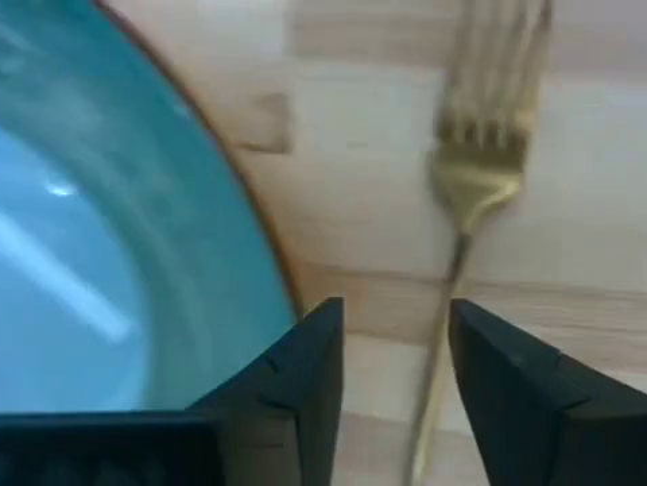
The straight-line distance between the gripper tips and the gold fork is 0.055m.
